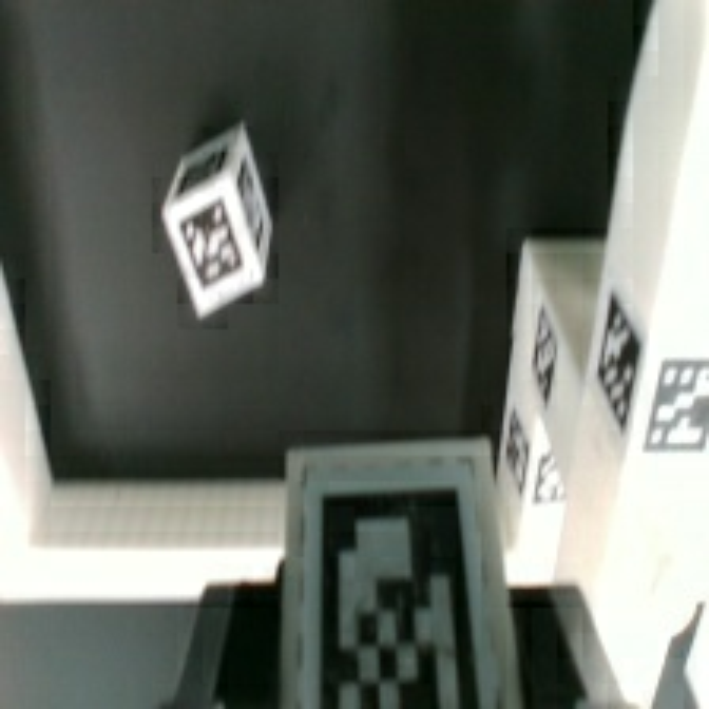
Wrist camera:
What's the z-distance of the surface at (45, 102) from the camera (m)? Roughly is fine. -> About 0.22 m.
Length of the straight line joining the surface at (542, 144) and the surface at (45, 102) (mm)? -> My estimate is 220 mm.
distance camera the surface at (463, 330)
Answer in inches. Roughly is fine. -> Approximately 10 in.
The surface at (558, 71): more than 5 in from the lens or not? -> Yes.
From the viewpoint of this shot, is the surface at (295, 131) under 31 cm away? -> Yes.
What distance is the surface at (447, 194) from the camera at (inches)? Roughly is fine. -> 9 in, roughly.
